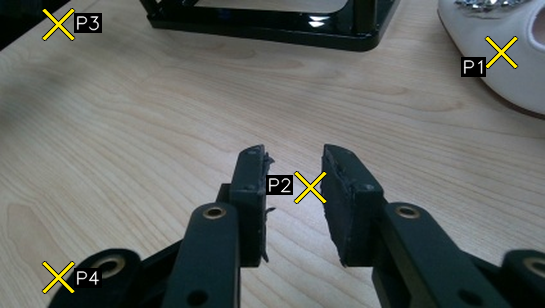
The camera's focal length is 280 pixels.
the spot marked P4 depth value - 180 mm
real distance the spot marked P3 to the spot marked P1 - 538 mm
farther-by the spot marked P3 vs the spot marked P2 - 251 mm
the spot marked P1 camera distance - 148 mm
